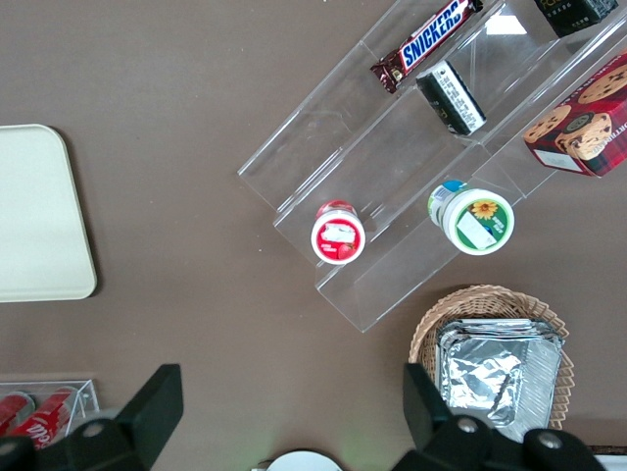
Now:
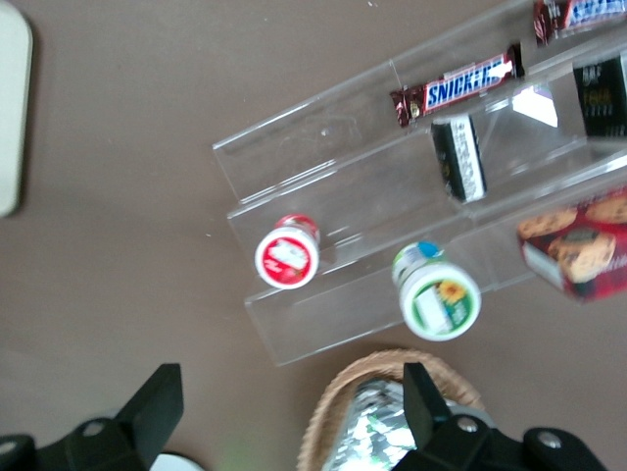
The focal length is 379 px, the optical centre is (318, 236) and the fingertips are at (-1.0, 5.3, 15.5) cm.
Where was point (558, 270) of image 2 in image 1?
[570, 155]
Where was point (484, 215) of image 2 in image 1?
[490, 137]
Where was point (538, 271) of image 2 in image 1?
[554, 164]
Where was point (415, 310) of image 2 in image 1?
[461, 235]
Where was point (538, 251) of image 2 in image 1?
[548, 147]
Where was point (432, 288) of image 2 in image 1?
[467, 211]
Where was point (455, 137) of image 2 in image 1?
[440, 83]
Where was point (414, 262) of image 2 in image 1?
[445, 198]
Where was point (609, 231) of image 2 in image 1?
[602, 106]
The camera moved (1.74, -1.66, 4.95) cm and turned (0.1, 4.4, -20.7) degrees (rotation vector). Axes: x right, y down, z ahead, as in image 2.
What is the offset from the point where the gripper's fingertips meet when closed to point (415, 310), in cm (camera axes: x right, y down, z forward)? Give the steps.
Match in image 1: (461, 235)
Lens distortion: small
With the camera's turn undone = (461, 235) rotated by (-0.1, -4.4, 20.7) degrees = (421, 280)
Parallax in y = 280 - 310 = -30 px
Pixels from centre = 280 - 236 = 44 px
Depth = (focal length · move down - pixels from centre · move ahead) / parallax = (379 · (-1.66) - 44 · 4.95) / (-30) = (-629.14 - 217.8) / (-30) = -846.94 / (-30) = 28.2 cm
Right of the camera = (x - centre x) · depth / focal length = (415 - 318) · 28.2 / 379 = 7.2 cm
Down from the camera = (y - centre y) · depth / focal length = (310 - 236) · 28.2 / 379 = 5.5 cm
From the fingertips = (right, down, depth) - fingertips = (7.2, 5.5, 28.2) - (-1.0, 5.3, 15.5) = (8.2, 0.2, 12.7) cm
Would closing now pinch that exact spot? no
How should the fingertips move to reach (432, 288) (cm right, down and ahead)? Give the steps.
Match in image 1: (467, 211)
Lens distortion: small
With the camera's turn undone = (467, 211) rotated by (-0.1, -4.4, 20.7) degrees = (434, 260)
Parallax in y = 260 - 288 = -28 px
Pixels from centre = 260 - 236 = 24 px
Depth = (focal length · move down - pixels from centre · move ahead) / parallax = (379 · (-1.66) - 24 · 4.95) / (-28) = (-629.14 - 118.8) / (-28) = -747.94 / (-28) = 26.7 cm
Right of the camera = (x - centre x) · depth / focal length = (432 - 318) · 26.7 / 379 = 8.0 cm
Down from the camera = (y - centre y) · depth / focal length = (288 - 236) · 26.7 / 379 = 3.7 cm
From the fingertips = (right, down, depth) - fingertips = (8.0, 3.7, 26.7) - (-1.0, 5.3, 15.5) = (9.0, -1.6, 11.2) cm
Would closing now pinch that exact spot? no
